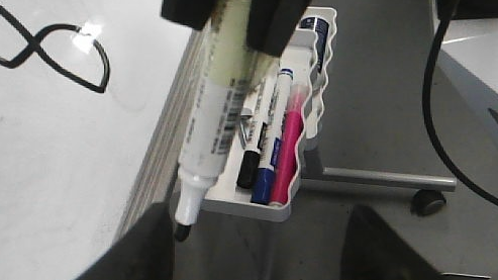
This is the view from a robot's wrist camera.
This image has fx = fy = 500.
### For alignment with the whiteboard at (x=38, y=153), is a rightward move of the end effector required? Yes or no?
No

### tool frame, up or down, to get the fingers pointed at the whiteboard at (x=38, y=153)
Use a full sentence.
In the gripper frame, pointing straight at the whiteboard at (x=38, y=153) requires the gripper to move down.

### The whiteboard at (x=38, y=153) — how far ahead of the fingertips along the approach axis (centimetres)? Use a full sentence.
The along-axis distance from the fingertips to the whiteboard at (x=38, y=153) works out to 11.4 cm.

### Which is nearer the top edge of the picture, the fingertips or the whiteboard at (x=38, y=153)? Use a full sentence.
The whiteboard at (x=38, y=153) is nearer the top of the picture than the fingertips.

